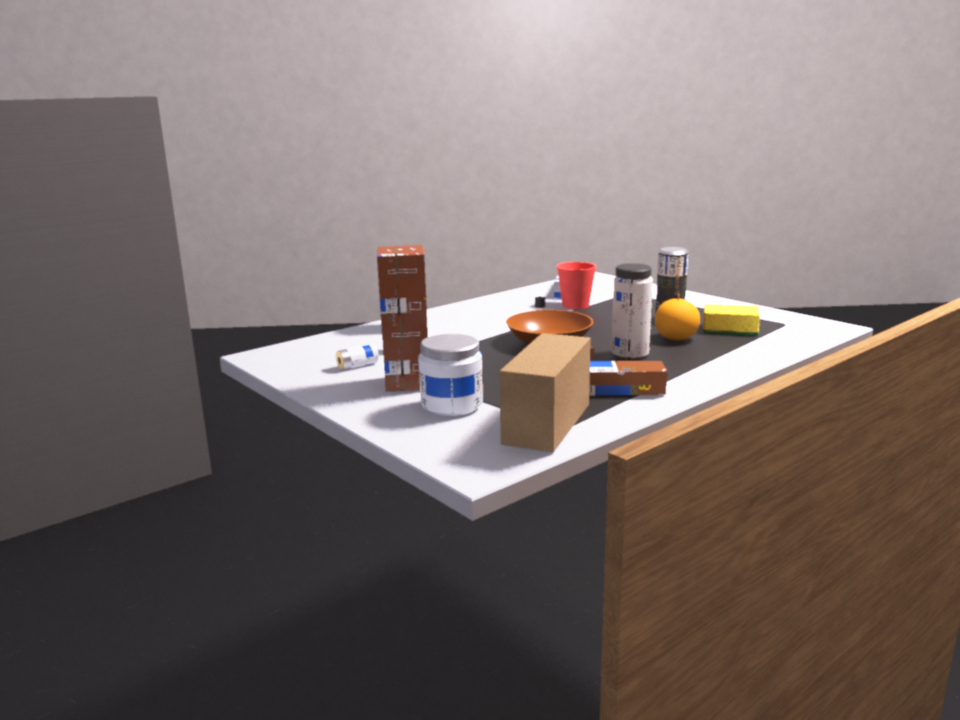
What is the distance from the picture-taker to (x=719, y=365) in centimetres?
126.2

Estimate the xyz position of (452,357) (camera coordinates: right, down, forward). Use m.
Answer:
(-0.036, -0.003, 1.056)

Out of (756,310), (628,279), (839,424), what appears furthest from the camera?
(756,310)

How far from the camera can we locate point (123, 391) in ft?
9.041

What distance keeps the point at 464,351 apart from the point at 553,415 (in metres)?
0.169

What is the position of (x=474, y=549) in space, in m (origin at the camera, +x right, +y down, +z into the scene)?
(-0.017, 0.593, 2.509)

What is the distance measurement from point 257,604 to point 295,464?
89.6cm

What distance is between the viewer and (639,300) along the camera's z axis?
1.253 metres

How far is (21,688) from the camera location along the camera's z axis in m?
1.965

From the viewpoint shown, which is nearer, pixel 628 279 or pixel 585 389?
pixel 585 389

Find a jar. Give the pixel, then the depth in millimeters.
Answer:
(450,374), 1060 millimeters

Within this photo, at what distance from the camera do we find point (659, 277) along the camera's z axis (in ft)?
4.797

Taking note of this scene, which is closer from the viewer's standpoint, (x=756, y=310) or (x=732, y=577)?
(x=732, y=577)

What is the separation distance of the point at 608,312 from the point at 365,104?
3.428 m

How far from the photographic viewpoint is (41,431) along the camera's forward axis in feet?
8.579

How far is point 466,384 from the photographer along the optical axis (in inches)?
42.17

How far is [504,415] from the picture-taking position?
3.216ft

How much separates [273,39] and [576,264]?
11.473ft
